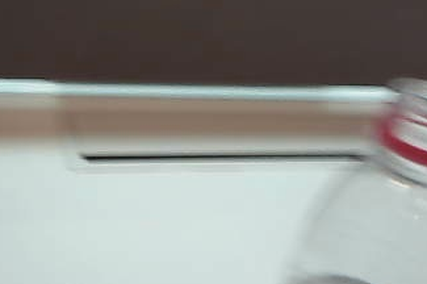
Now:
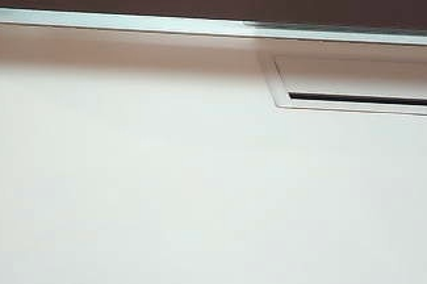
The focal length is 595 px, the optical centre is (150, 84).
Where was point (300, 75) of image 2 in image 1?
[93, 136]
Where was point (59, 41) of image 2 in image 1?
out of view
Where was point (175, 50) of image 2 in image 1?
out of view
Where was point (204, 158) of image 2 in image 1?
out of view
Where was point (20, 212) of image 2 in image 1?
out of view
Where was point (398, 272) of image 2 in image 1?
out of view
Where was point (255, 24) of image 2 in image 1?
[57, 83]
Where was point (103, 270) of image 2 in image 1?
out of view
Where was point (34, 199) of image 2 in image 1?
out of view
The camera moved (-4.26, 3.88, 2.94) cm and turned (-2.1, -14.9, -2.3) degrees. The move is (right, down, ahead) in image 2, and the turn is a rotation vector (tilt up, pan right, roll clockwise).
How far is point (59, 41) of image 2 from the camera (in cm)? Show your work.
Same point in image 1: out of view, so can't triangulate
Depth ~ 61.5 cm
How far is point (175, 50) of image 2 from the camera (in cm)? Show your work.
Same point in image 1: out of view, so can't triangulate
Depth ~ 60.8 cm
